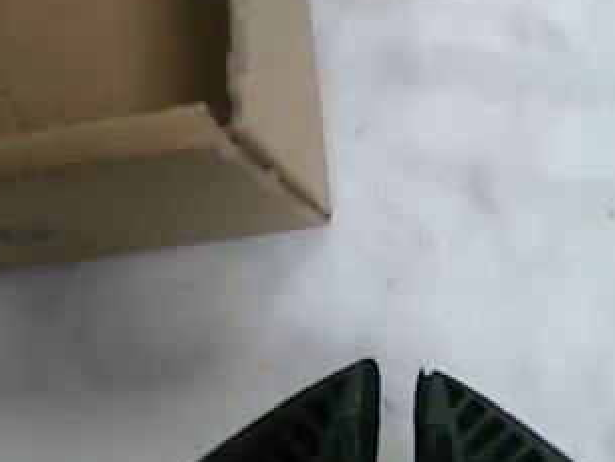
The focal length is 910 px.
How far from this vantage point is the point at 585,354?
16.1 cm

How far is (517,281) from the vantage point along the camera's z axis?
6.49 inches

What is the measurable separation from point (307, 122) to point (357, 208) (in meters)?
0.03

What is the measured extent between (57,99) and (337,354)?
6.8 cm

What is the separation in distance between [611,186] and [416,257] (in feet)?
0.12

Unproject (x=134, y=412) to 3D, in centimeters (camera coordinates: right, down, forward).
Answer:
(-3.3, 3.5, 17.8)

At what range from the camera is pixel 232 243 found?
0.18 meters

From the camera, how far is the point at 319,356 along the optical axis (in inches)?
6.72

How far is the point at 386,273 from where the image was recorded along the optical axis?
170mm

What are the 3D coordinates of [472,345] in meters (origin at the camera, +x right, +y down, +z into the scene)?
(0.030, 0.021, 0.165)

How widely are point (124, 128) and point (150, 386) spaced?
8.3cm

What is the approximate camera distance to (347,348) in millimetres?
170

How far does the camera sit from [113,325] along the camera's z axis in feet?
0.59

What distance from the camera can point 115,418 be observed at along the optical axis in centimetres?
17.8

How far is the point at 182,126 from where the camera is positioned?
0.10 metres

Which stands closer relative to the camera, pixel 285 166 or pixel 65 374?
pixel 285 166

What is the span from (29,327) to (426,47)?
0.09m

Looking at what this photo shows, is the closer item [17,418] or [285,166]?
[285,166]

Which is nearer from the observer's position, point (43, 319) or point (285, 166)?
point (285, 166)

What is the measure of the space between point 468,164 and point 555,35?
0.098ft

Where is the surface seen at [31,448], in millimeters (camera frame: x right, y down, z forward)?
(-53, 42, 181)
